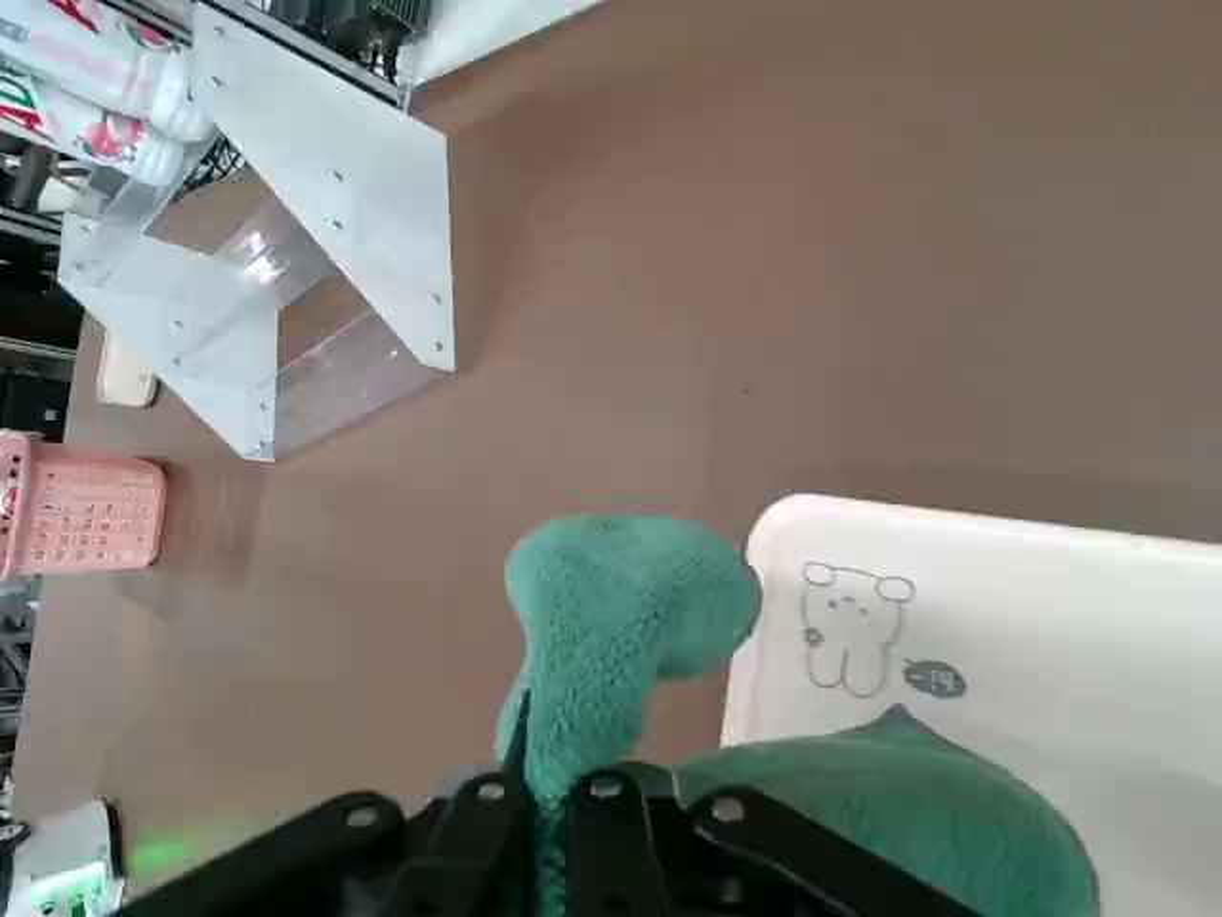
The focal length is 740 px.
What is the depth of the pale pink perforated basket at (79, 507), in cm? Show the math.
Physical size ≈ 16.3 cm
Edges: (83, 449), (83, 570)
Size in pixels = 570 - 449 = 121 px
Depth = focal length × physical size / size in pixels = 740 × 16.3 / 121 = 99.7 cm
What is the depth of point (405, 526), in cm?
65.5
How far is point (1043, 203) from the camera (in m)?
0.34
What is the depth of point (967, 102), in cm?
37.0
